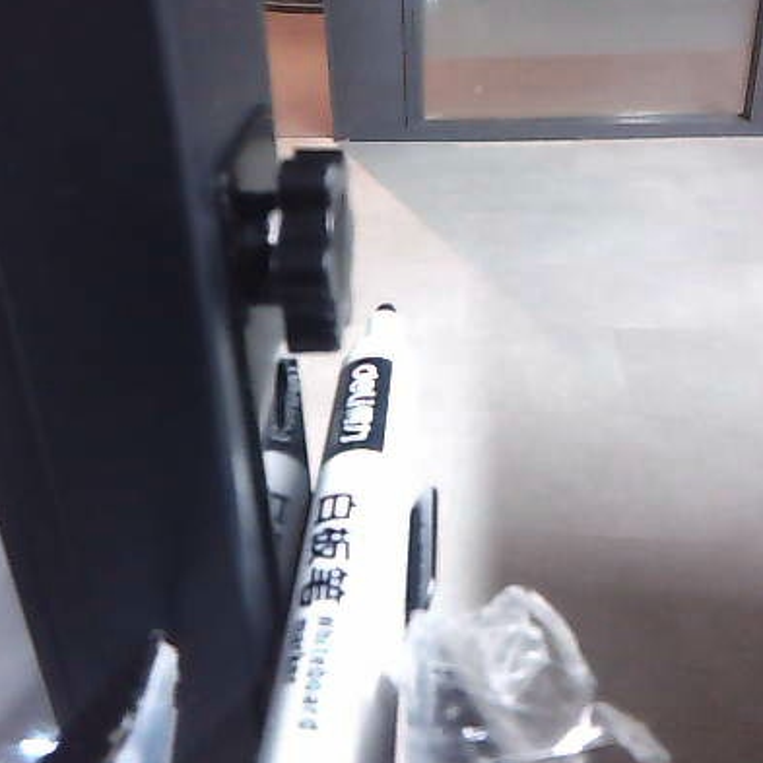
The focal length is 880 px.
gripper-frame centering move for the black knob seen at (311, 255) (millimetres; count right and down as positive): 2, -41
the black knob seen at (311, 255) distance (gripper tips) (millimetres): 43
